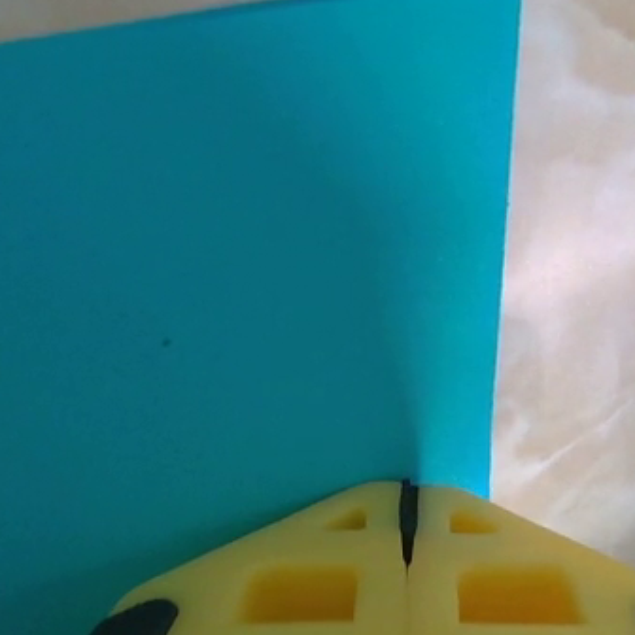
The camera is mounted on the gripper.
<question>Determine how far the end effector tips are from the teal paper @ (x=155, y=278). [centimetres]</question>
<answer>Around 4.9 centimetres</answer>
